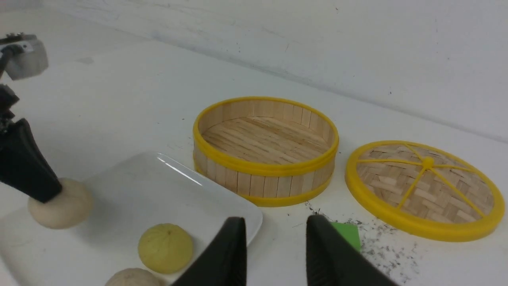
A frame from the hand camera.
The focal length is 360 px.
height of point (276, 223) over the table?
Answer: It's 0mm up.
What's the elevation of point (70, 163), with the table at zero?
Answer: It's 0mm up.
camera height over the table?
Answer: It's 324mm up.
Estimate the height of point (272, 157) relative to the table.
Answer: Its height is 29mm.
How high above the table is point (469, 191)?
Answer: It's 27mm up.
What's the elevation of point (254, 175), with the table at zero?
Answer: It's 51mm up.
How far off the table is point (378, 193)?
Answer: Its height is 20mm.
